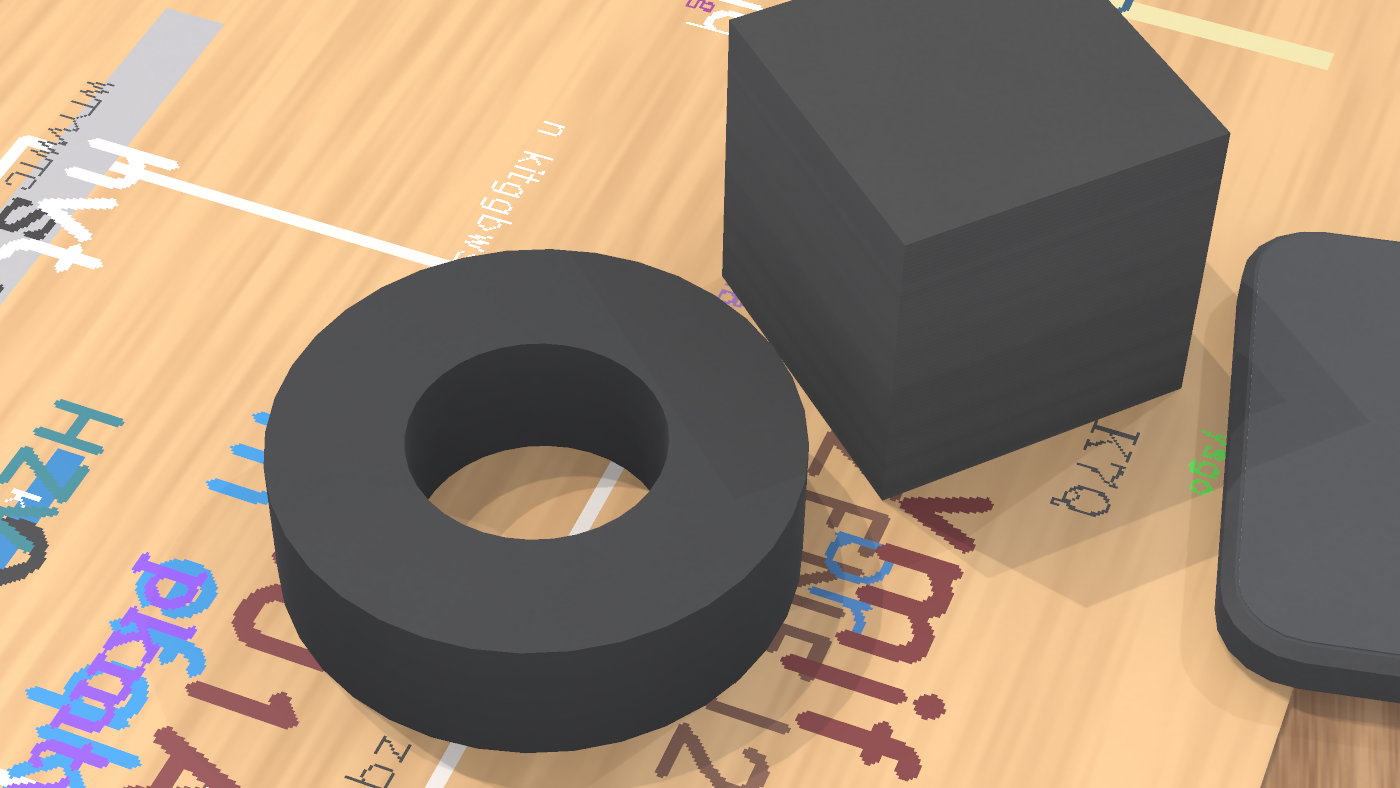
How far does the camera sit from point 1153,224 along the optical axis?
1.205 ft

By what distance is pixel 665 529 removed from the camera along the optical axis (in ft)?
1.154

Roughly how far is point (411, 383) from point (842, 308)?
2.13 inches

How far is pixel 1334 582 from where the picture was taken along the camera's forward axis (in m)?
0.362

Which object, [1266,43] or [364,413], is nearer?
[364,413]

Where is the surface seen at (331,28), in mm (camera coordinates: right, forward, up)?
(-55, 442, 54)

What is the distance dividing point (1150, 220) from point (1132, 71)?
1.9 cm

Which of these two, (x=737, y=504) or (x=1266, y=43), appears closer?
(x=737, y=504)

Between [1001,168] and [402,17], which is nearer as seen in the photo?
[1001,168]

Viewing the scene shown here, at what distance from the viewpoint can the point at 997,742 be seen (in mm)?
355

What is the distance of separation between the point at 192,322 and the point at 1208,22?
158 millimetres

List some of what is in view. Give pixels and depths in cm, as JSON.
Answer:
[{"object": "cube", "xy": [965, 219], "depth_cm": 35.1}]

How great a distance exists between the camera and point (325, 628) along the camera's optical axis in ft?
1.158

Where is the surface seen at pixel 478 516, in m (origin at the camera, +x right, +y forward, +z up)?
(-0.028, 0.378, -0.015)

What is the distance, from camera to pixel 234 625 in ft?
1.199

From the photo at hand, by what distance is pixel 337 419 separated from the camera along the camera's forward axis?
0.363 metres

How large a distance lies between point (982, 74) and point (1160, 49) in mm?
81

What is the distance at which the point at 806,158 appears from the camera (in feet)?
1.202
